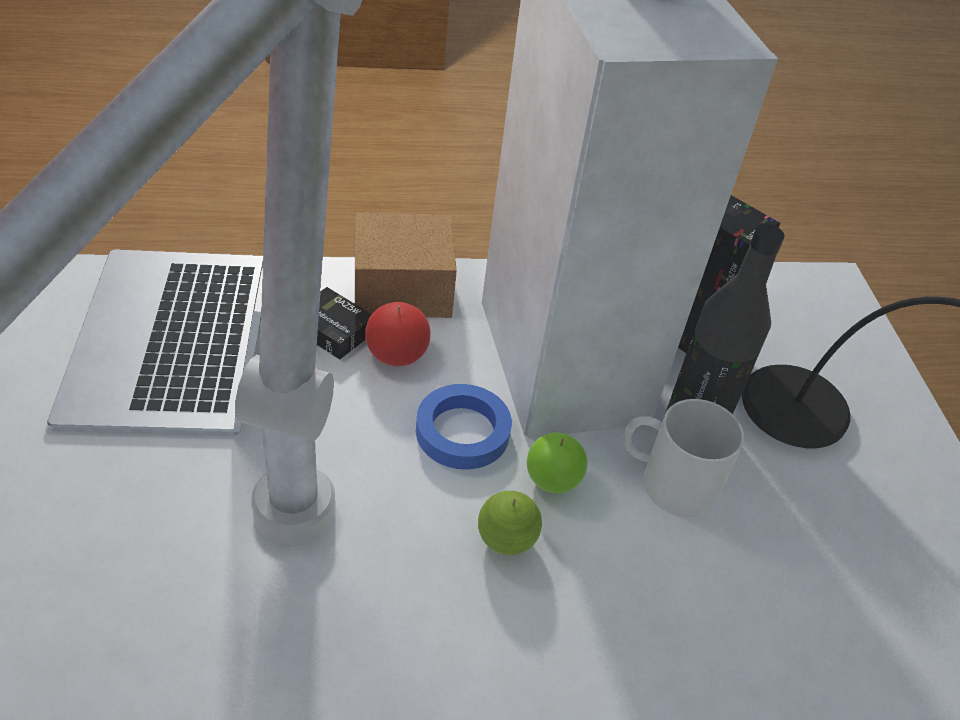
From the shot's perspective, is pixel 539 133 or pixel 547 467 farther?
pixel 547 467

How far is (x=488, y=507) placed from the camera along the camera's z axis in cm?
98.2

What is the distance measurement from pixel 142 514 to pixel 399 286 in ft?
1.387

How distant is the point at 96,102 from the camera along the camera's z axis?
9.061ft

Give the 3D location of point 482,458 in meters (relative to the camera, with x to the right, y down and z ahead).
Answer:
(0.003, 0.113, 1.075)

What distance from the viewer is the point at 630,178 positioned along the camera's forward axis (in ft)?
2.858

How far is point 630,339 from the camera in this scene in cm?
103.5

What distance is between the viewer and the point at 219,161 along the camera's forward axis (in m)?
2.614

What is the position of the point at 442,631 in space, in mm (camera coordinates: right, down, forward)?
(-38, 272, 937)

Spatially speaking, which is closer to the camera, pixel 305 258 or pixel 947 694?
pixel 305 258

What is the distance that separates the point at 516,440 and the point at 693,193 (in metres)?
0.375

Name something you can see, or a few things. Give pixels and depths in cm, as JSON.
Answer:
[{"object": "mug", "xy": [680, 470], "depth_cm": 101.6}, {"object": "box", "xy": [405, 262], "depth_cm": 120.1}]

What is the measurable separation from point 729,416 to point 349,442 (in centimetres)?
43.6

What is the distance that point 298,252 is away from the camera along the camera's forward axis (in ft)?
2.564

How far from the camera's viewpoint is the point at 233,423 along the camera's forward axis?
108.2cm

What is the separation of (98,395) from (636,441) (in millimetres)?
641

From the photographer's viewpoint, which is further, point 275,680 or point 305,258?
point 275,680

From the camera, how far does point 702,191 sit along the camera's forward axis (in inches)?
35.51
